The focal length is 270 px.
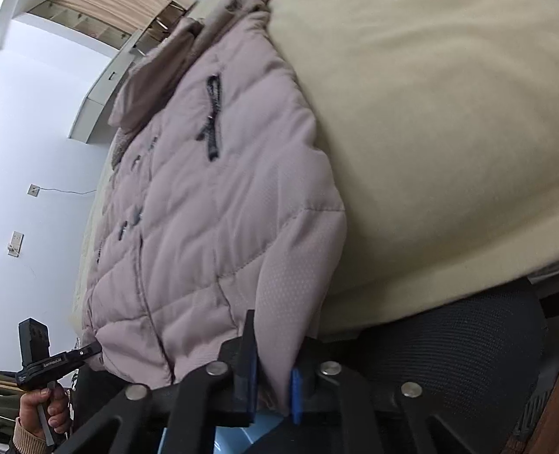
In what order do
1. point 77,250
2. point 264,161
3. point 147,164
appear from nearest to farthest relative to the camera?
point 264,161 < point 147,164 < point 77,250

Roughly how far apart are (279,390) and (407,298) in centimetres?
7.1

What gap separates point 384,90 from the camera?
0.403 ft

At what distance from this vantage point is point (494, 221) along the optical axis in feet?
0.287

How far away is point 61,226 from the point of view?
4.645ft

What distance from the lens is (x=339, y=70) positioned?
149 mm

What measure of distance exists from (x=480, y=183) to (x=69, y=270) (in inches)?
78.58

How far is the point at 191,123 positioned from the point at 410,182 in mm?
212

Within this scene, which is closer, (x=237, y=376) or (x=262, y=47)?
(x=237, y=376)

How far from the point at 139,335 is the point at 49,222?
1.864 metres

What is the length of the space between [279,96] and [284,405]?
0.547 feet

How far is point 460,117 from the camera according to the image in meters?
0.093

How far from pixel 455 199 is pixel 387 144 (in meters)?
0.041

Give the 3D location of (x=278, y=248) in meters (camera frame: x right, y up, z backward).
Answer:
(0.000, -0.008, -0.100)

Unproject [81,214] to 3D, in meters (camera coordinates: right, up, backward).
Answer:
(-1.444, 0.123, -1.569)

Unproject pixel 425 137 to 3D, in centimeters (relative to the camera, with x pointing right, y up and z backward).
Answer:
(6.6, 4.2, -10.3)

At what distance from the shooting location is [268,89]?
16.9 cm

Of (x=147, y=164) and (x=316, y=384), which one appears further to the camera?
(x=147, y=164)

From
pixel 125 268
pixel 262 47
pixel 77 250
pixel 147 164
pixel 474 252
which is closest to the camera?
pixel 474 252

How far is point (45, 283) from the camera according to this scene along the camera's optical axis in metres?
1.204

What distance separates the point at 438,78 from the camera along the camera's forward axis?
0.103 m

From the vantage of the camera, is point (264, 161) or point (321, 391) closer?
point (321, 391)

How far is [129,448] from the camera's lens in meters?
0.040
